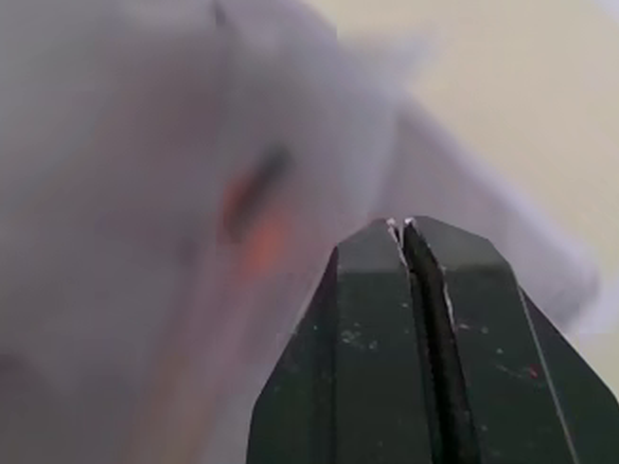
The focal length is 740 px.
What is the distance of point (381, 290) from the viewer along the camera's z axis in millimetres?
73

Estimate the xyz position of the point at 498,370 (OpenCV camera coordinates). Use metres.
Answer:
(0.016, 0.012, 0.064)

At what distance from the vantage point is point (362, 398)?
6.2cm

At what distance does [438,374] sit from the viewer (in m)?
0.07

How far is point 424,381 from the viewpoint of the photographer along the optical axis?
65 mm

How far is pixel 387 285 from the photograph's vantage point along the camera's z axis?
74 mm

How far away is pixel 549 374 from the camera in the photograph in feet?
0.22

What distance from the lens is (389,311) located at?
0.230 feet

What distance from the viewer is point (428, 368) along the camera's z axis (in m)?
0.07

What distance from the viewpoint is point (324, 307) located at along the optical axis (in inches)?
2.90
